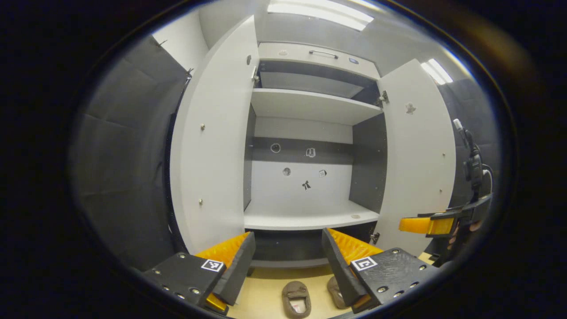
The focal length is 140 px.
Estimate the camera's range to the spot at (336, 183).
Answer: 644 mm
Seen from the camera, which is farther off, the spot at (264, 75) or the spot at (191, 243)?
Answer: the spot at (264, 75)
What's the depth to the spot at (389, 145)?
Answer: 392 mm
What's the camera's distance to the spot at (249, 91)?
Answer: 345 mm
